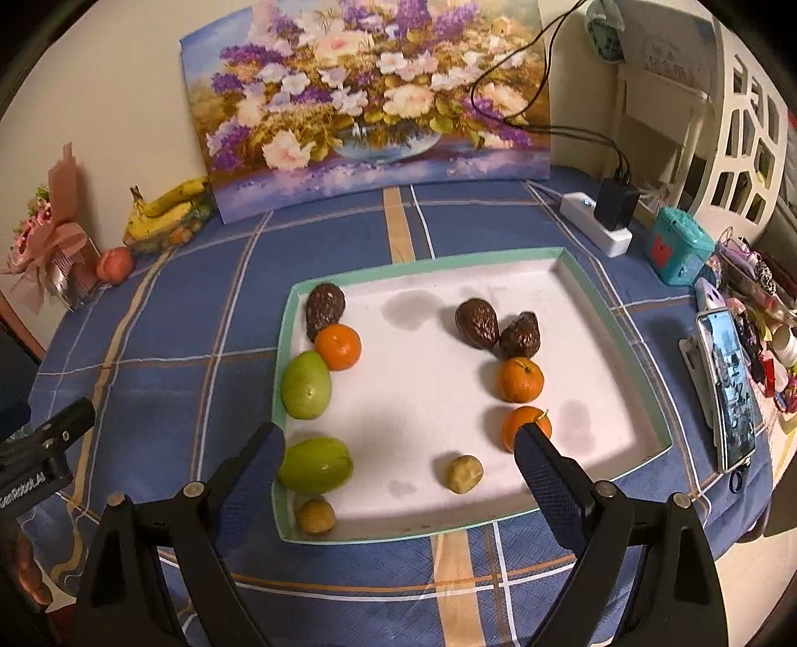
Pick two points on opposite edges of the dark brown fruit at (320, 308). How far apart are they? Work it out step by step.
Physical span ≈ 4.3 cm
Endpoints: (305, 321), (342, 291)
Span in pixels = sqrt((342 - 305)^2 + (321 - 291)^2) = 48 px
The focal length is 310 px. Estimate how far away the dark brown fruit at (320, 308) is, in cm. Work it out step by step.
Distance from the camera = focal length * physical span / span in pixels = 310 * 4.3 / 48 = 27.8 cm
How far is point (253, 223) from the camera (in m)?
0.436
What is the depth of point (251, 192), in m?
0.429
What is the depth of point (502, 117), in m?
0.370
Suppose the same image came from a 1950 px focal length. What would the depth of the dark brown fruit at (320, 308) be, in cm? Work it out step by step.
Distance from the camera = focal length * physical span / span in pixels = 1950 * 4.3 / 48 = 174.7 cm
